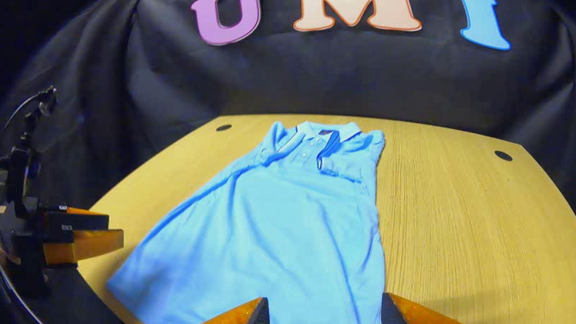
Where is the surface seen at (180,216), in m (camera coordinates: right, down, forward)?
(-0.190, 0.097, 0.355)

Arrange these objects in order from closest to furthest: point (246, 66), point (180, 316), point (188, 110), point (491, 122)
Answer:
point (180, 316)
point (491, 122)
point (246, 66)
point (188, 110)

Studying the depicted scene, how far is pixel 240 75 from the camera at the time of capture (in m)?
0.74

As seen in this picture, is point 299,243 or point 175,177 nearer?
point 299,243

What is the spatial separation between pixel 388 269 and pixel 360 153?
0.30 metres

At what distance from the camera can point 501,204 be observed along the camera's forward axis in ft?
0.84

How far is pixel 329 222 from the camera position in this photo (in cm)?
29.5

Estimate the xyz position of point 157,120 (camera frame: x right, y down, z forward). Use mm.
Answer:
(-601, -245, 909)

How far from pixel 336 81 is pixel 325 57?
9.5cm

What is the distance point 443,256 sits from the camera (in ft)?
0.66

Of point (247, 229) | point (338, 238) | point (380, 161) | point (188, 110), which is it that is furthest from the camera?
point (188, 110)

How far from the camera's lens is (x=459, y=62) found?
0.46m

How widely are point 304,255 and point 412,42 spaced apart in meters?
0.66

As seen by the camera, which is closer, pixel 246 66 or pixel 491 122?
pixel 491 122

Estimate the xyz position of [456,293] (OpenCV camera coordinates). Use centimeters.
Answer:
(17.7, 15.2, 15.2)

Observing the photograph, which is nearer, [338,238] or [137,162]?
[338,238]

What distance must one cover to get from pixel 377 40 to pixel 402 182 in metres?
0.48

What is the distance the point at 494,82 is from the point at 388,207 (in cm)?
60.0

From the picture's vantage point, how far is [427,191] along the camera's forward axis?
1.062 ft

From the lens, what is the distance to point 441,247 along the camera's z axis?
0.22 meters

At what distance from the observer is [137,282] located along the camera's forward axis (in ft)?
0.76

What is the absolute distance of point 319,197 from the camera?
0.35 metres

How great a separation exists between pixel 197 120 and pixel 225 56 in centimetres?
32.9
